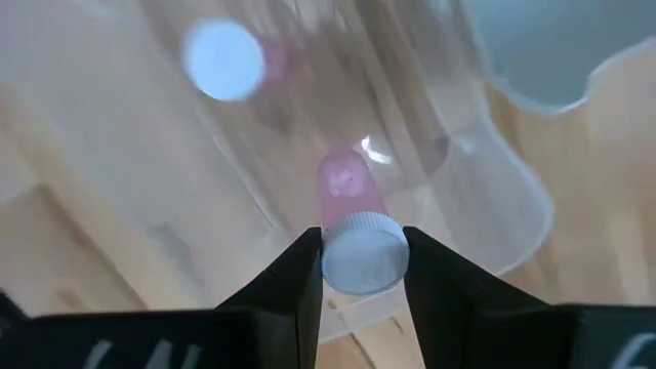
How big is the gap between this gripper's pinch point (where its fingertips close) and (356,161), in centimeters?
7.8

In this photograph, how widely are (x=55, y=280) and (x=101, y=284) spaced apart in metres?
0.03

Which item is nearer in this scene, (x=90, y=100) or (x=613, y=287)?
(x=90, y=100)

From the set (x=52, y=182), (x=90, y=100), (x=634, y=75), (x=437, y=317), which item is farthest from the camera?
(x=52, y=182)

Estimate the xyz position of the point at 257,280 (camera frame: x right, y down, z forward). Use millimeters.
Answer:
(-16, 20, 69)

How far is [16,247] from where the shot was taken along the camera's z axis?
22.5 centimetres

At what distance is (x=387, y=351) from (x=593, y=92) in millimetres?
204

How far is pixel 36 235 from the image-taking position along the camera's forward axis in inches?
8.67

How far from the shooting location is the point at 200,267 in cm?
22.1

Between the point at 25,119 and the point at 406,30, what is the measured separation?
0.721 ft

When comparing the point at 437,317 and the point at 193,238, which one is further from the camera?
the point at 193,238

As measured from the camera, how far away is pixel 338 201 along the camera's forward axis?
0.17m

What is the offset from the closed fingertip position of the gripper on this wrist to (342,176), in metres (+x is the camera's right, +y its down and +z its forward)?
(-0.007, -0.023, 0.064)

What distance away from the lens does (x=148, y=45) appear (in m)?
0.17

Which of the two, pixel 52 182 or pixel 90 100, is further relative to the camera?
pixel 52 182

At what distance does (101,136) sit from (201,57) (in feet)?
0.41

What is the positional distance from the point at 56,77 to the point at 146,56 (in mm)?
55

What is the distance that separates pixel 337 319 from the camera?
23.1 centimetres

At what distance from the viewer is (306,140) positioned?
0.18 m

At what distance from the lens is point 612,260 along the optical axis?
0.20m

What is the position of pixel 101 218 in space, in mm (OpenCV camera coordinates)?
(-151, 21, 212)

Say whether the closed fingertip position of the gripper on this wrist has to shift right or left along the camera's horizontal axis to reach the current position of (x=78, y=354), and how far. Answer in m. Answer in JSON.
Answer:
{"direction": "left", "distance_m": 0.039}

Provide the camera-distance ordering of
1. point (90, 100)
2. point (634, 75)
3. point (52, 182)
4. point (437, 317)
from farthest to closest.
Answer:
point (52, 182) > point (90, 100) > point (634, 75) > point (437, 317)

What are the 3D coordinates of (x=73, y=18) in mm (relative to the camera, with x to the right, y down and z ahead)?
(-135, -86, 169)

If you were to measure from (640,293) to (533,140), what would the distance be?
0.428ft

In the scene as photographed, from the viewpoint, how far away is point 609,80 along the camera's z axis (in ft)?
0.54

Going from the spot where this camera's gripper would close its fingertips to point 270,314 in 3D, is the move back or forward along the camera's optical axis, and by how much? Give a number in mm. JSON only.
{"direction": "back", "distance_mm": 63}
